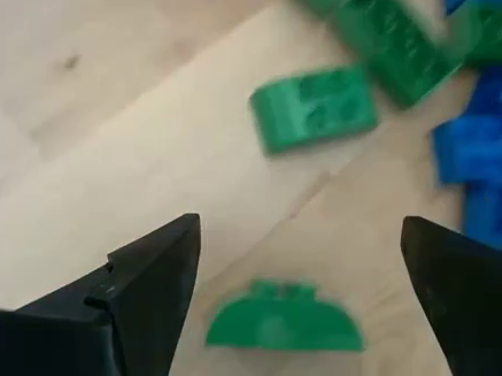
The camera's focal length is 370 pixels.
What 3D move, in the hand's own frame, puts the fingertips on the curved green plastic brick at (277, 319)?
Options: left 0.6 cm, down 5.1 cm and forward 2.4 cm | left 0.6 cm, up 5.1 cm and forward 2.4 cm
Answer:
left 0.6 cm, down 5.1 cm and forward 2.4 cm
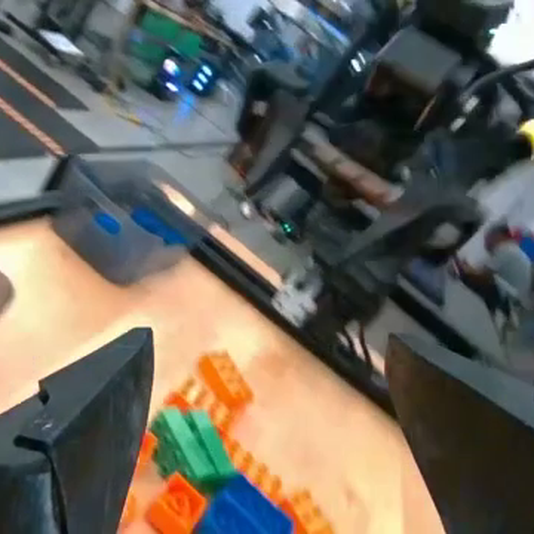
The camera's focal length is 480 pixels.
What 3D move, in the hand's own frame, puts the fingertips on the orange brick at (217, 368)?
Options: right 2.1 cm, down 21.4 cm and forward 34.6 cm | right 2.1 cm, up 21.4 cm and forward 34.6 cm | left 2.1 cm, down 21.4 cm and forward 34.6 cm | left 2.1 cm, up 21.4 cm and forward 34.6 cm
Answer:
left 2.1 cm, down 21.4 cm and forward 34.6 cm
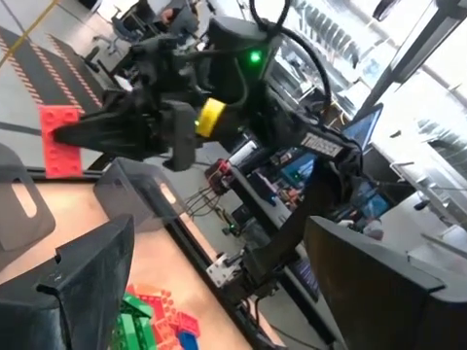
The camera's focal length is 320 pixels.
What 3D move, in the hand's own frame, puts the fingertips on the green block at (141, 321)?
Options: right 7.8 cm, down 29.1 cm and forward 25.6 cm | left 7.8 cm, down 29.1 cm and forward 25.6 cm | left 7.8 cm, up 29.1 cm and forward 25.6 cm | right 7.8 cm, up 29.1 cm and forward 25.6 cm
Answer:
left 7.8 cm, down 29.1 cm and forward 25.6 cm
